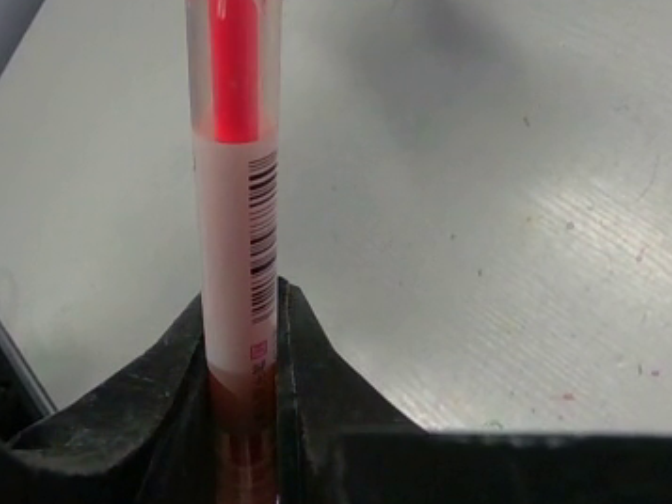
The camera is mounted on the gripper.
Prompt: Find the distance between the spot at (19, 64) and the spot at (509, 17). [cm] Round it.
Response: 49

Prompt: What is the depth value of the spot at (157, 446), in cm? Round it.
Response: 7

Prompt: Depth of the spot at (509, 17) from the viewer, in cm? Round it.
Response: 43

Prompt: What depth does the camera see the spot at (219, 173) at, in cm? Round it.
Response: 9

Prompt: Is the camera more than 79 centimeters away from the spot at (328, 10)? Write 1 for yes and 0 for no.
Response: 0

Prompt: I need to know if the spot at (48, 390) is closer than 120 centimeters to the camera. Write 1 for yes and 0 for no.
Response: 1

